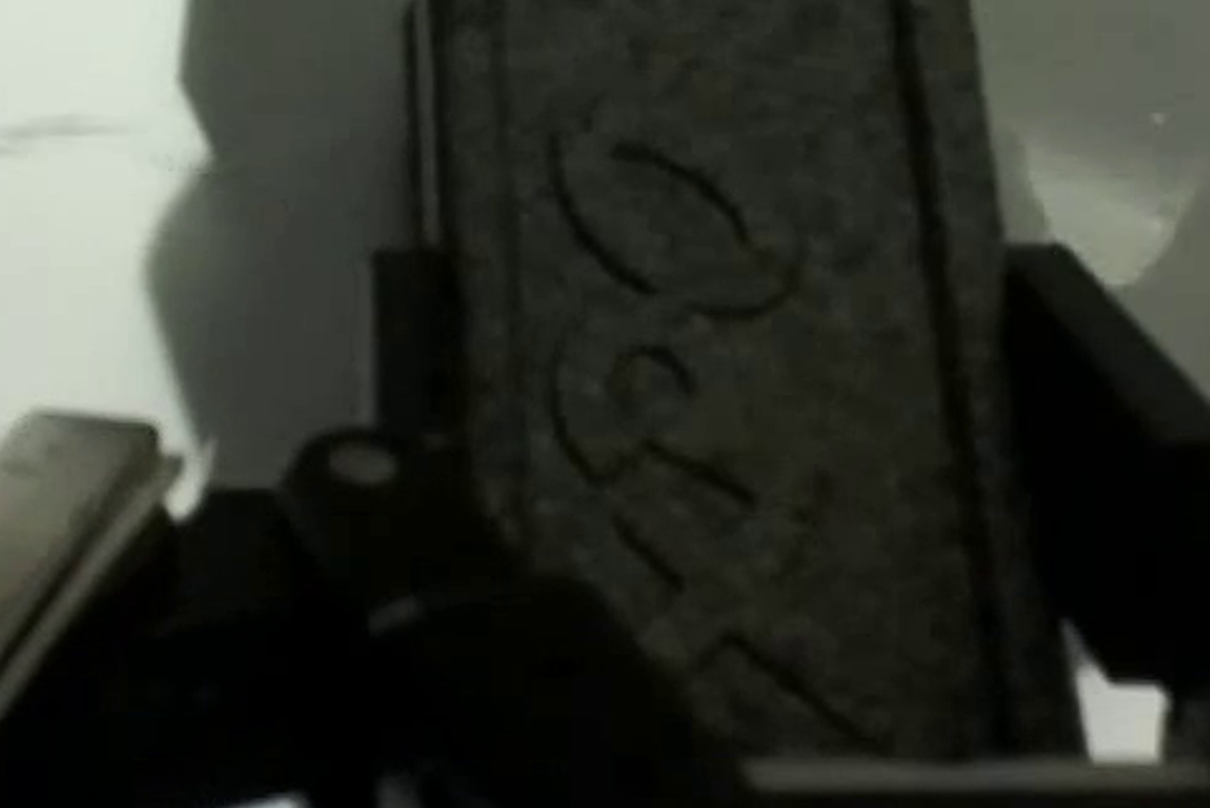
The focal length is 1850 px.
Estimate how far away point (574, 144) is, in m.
0.158
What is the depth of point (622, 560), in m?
0.145
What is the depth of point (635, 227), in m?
0.155
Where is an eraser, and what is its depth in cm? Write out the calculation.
Location: (725, 127)
Edges: (453, 358), (1000, 276)
Apparent span = sqrt((1000 - 453)^2 + (358 - 276)^2) = 553 px
Physical span: about 4.6 cm
Distance = focal length * physical span / apparent span = 1850 * 4.6 / 553 = 15.4 cm
